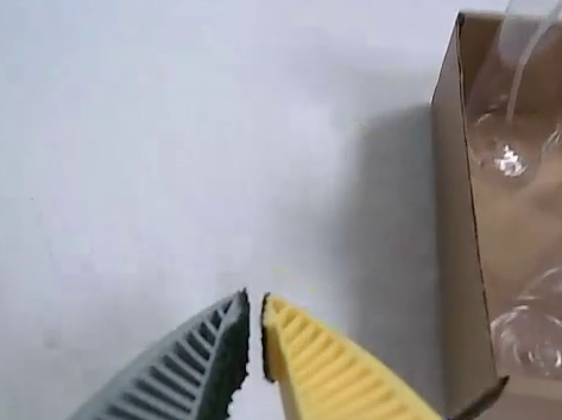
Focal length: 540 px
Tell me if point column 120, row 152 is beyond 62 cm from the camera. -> Nope
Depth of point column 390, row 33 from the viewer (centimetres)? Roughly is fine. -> 32 cm
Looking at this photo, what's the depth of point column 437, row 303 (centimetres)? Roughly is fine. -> 21 cm
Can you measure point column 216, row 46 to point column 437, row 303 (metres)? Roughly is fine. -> 0.19 m
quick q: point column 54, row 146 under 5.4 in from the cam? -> Nope
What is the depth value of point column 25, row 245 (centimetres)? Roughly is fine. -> 23 cm
